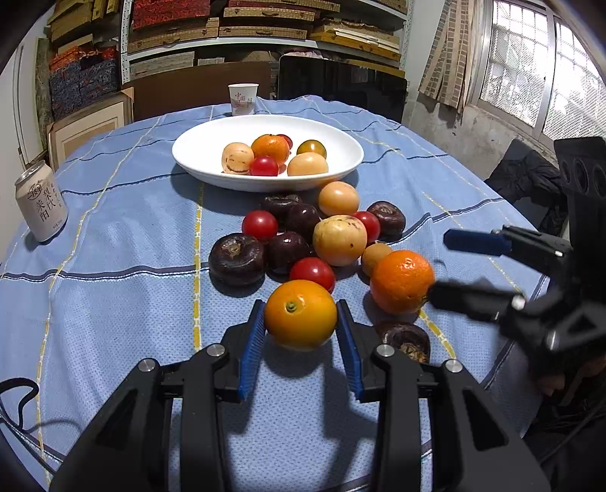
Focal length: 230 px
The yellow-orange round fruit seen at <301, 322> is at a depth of 9.8 cm.
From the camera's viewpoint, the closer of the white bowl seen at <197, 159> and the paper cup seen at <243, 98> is the white bowl.
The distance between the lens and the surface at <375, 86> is 126.1 cm.
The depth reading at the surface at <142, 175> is 26.3 cm.
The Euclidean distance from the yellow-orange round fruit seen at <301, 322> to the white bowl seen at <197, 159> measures 26.3 cm.
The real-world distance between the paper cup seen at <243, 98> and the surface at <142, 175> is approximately 32.0 cm.
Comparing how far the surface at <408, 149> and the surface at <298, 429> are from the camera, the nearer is the surface at <298, 429>.
